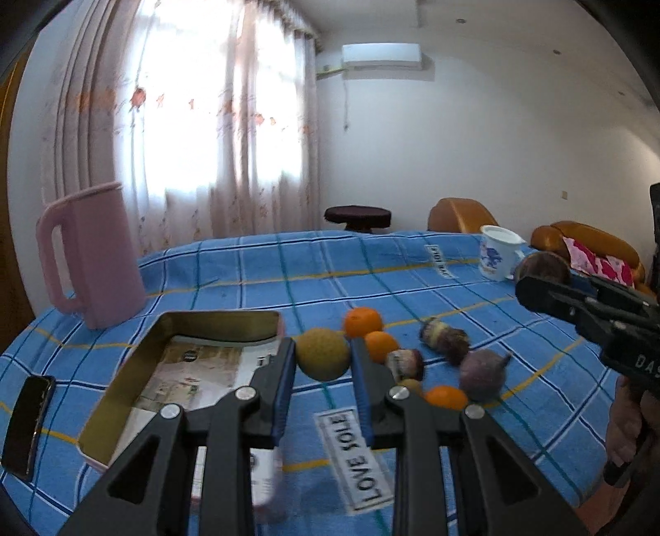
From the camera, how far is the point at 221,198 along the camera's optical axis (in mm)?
1307

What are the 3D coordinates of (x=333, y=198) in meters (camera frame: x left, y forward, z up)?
(-0.111, 2.584, 0.886)

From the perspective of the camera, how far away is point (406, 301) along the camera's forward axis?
0.36 meters

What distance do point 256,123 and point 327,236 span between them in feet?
4.75

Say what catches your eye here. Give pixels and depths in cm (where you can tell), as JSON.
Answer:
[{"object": "white printed cup", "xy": [497, 252], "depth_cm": 41.3}, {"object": "stool", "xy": [357, 216], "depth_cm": 206.4}, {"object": "dark phone", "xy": [27, 424]}, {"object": "open tin box", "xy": [136, 371], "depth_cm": 18.4}, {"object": "purple fruit", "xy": [482, 373], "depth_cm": 17.7}, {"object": "pink jug", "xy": [93, 255]}]

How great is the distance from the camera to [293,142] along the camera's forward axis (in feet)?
6.45

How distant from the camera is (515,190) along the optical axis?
1.94 meters

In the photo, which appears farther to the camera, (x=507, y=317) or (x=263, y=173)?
(x=263, y=173)

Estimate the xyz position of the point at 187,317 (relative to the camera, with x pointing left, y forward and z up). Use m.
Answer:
(0.155, 0.257, -0.041)

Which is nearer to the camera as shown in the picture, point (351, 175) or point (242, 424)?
point (242, 424)

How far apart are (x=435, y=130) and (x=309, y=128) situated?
4.094ft

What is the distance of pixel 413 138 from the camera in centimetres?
210.3

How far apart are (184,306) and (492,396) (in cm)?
41.7

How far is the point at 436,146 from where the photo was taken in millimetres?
2060

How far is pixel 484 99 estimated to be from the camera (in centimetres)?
165.4

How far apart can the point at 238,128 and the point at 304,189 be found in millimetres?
1015

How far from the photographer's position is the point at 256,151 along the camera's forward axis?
1.51 m

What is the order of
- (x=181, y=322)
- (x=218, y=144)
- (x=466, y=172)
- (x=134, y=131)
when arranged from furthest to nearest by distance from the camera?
(x=466, y=172) > (x=218, y=144) > (x=134, y=131) > (x=181, y=322)
